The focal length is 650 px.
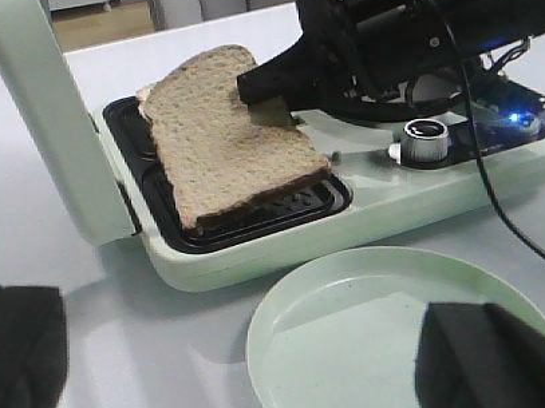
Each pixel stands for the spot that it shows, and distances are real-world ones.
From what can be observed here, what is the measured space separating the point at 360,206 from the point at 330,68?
0.096 m

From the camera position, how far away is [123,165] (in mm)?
504

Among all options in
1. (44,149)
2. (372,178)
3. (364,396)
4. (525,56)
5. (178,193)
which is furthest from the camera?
(525,56)

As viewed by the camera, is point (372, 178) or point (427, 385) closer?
point (427, 385)

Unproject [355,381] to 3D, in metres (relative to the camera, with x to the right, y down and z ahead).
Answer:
(0.049, 0.105, 0.395)

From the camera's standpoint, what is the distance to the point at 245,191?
43.2cm

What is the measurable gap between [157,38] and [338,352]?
59.2 centimetres

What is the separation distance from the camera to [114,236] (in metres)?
0.376

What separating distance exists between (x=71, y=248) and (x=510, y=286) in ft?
1.059

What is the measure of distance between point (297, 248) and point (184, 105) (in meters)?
0.140

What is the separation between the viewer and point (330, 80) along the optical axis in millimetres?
436

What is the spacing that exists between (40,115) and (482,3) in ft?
0.845

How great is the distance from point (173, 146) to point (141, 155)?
5.8cm

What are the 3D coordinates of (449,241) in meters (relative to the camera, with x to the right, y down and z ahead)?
(0.134, 0.028, 0.507)

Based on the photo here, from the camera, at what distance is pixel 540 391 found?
86 mm

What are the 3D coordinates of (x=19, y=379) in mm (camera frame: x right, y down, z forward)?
(-31, 21, 80)

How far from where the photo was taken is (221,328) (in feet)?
1.442

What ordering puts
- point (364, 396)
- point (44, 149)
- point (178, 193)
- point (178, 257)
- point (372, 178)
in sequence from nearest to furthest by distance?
1. point (44, 149)
2. point (364, 396)
3. point (178, 257)
4. point (178, 193)
5. point (372, 178)

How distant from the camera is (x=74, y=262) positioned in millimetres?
502

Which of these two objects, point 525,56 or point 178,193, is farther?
point 525,56

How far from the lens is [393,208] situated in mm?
459

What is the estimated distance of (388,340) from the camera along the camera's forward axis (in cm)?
42.1

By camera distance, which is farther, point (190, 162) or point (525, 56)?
point (525, 56)
